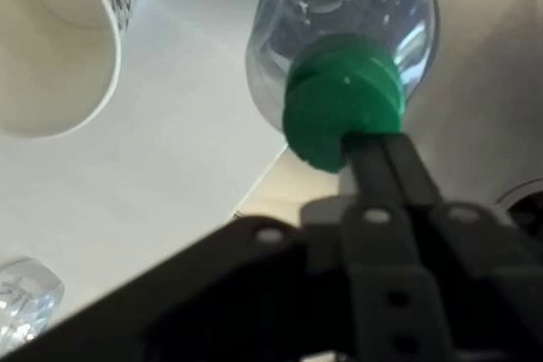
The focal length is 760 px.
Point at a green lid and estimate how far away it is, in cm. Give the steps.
Pixel: (343, 96)
Edges: (284, 134), (395, 64)
Span in pixels = sqrt((395 - 284)^2 + (134 - 64)^2) = 131 px
True span: about 3.3 cm
Depth = focal length * true span / span in pixels = 760 * 3.3 / 131 = 19.1 cm
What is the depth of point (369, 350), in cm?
8.8
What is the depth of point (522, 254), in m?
0.12
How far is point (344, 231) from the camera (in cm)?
12.3
